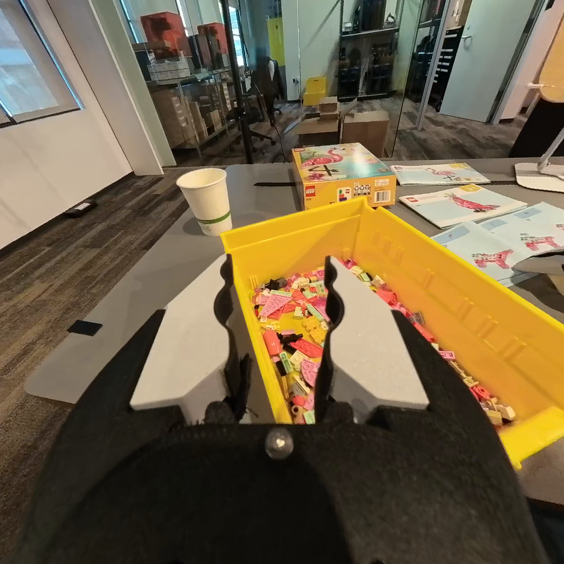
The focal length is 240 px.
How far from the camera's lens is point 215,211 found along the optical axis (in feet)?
1.47

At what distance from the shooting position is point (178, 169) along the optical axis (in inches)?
123.47

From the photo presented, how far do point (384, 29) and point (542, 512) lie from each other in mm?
7164

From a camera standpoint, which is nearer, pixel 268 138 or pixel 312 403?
pixel 312 403

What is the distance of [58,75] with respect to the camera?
228.1 centimetres

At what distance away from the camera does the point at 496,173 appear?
0.59m

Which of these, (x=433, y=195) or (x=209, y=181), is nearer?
(x=209, y=181)

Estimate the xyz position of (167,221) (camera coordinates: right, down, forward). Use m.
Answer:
(-1.009, -0.536, 2.091)

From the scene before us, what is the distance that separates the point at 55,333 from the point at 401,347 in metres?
1.74

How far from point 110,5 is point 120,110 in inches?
32.59

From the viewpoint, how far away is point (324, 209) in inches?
12.72

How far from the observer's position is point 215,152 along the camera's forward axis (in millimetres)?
3492

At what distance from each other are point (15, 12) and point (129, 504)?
371.0cm

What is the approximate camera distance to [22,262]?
5.939 ft

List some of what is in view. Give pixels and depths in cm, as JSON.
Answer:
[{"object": "bin wall", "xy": [256, 332], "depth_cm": 19.1}]

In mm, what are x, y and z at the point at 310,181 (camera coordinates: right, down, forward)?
(59, -207, 486)

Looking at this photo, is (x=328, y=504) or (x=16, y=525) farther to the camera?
(x=16, y=525)

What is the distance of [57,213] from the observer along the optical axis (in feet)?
7.44
